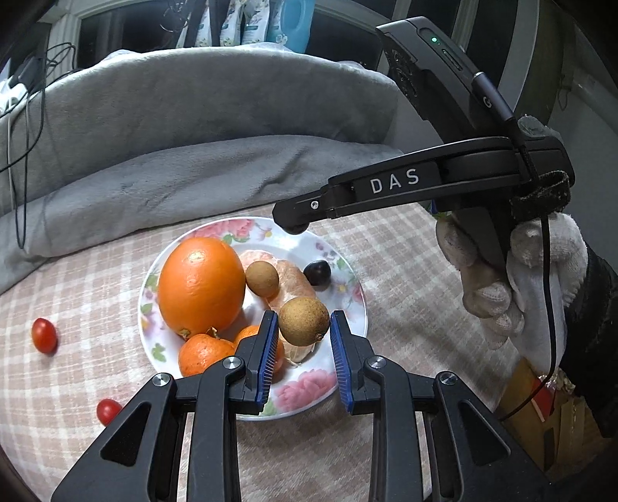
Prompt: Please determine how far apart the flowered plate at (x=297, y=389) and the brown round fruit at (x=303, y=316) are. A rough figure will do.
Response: 6 cm.

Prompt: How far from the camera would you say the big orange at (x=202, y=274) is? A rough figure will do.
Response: 14 cm.

